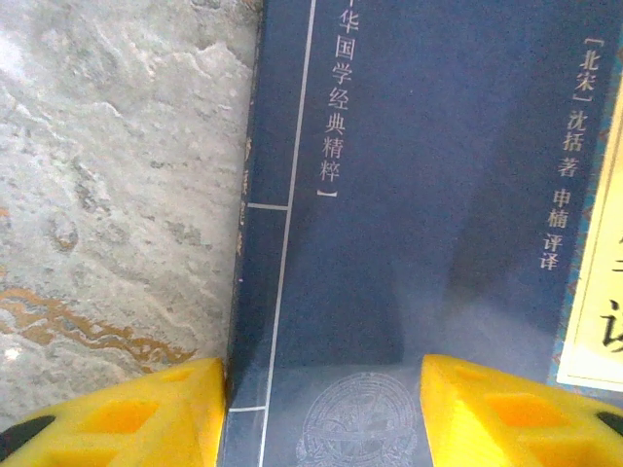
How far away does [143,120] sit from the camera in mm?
79

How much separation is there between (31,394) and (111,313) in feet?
0.08

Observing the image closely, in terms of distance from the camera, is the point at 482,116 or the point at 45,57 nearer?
the point at 45,57

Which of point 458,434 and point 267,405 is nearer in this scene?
point 458,434

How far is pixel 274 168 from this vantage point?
8.3cm

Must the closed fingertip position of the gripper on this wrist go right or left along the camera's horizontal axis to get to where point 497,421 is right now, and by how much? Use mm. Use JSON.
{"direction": "right", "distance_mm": 28}

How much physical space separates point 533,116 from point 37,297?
12.0 cm

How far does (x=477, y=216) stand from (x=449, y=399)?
1.71 inches

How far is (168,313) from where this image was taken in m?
0.09

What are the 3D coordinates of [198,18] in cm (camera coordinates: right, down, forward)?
(-2.4, -4.5, 7.8)

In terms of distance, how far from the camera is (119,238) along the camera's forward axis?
8.2cm

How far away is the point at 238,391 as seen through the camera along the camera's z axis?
90mm

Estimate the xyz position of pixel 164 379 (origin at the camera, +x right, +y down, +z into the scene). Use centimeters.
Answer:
(-3.1, 3.0, 7.7)

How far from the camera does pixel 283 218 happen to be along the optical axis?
84mm

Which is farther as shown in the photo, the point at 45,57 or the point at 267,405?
the point at 267,405

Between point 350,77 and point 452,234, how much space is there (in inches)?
1.73

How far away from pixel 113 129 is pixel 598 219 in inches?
4.63

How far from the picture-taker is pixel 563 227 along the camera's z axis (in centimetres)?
9.8

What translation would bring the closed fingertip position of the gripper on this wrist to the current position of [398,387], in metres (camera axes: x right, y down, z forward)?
(0.020, 0.004, 0.003)

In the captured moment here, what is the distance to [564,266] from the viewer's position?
3.91 inches

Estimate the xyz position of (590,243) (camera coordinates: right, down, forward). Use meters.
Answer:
(0.072, 0.003, 0.099)

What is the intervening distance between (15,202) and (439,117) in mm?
91

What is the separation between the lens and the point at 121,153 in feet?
0.26

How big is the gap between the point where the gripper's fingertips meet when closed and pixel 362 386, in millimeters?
11

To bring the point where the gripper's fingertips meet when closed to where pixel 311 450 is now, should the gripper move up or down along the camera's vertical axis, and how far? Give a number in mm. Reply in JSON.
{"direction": "down", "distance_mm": 20}
